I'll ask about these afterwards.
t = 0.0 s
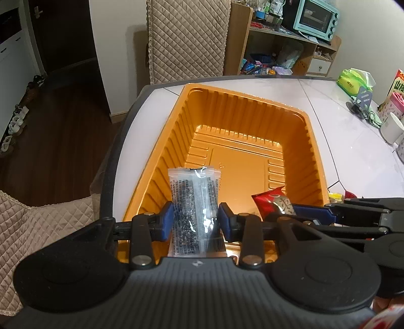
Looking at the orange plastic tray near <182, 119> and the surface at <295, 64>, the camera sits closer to the orange plastic tray near <182, 119>.
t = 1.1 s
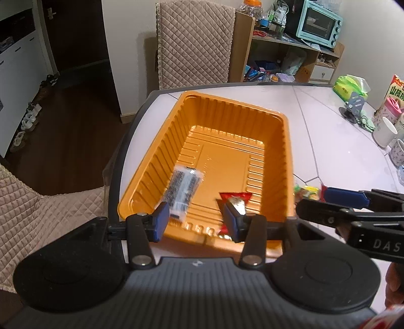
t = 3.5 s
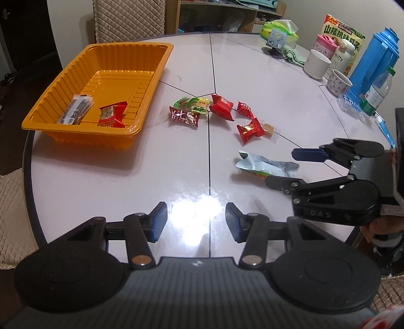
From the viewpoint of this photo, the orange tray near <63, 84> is 0.28 m away.
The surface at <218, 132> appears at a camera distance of 0.32 m.
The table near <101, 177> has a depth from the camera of 0.25 m.
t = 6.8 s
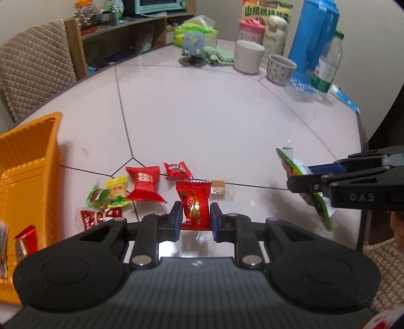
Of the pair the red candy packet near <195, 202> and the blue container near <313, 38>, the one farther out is the blue container.
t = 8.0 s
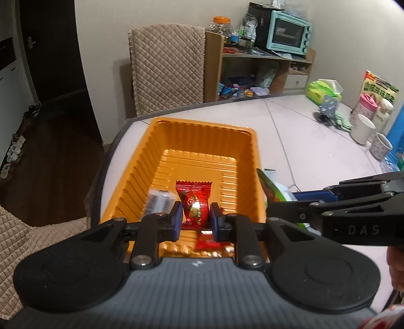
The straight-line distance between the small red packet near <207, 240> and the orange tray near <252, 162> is 0.15 m.
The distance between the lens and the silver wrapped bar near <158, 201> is 0.29 m.
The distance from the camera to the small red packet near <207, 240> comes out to 0.25 m.
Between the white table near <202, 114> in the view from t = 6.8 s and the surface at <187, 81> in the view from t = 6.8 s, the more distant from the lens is the surface at <187, 81> in the view from t = 6.8 s.
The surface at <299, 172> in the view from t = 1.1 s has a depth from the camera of 0.34 m.
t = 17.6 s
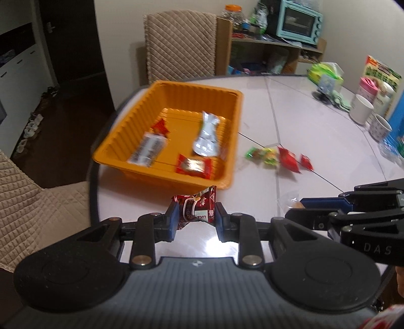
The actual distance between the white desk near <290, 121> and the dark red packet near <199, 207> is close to 0.42 m.
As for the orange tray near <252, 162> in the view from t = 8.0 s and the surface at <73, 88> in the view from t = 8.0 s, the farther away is the surface at <73, 88> in the view from t = 8.0 s.
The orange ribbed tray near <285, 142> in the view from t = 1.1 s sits 0.29 m from the camera.
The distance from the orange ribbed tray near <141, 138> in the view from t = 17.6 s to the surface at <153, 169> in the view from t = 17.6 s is 0.15 m.
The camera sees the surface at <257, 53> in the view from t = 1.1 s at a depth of 1.25 m.
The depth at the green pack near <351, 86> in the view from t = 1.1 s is 0.52 m.
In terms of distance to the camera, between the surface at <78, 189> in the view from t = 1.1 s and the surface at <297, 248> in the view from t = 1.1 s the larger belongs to the surface at <78, 189> in the view from t = 1.1 s.
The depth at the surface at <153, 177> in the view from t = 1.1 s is 0.26 m.
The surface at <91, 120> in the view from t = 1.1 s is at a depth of 1.47 m.
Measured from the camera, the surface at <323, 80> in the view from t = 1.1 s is 1.15 m away.
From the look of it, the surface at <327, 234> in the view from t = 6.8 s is 0.22 m from the camera.
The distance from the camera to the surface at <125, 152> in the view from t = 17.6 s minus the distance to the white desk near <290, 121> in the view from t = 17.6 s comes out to -0.12 m.
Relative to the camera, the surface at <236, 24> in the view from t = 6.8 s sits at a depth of 1.02 m.
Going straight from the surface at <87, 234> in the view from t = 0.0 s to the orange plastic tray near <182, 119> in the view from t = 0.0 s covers 0.20 m.
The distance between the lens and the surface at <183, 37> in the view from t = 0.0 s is 0.82 m.
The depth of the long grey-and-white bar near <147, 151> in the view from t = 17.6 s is 0.33 m.
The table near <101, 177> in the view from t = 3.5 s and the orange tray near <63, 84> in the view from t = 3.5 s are 0.21 m apart.
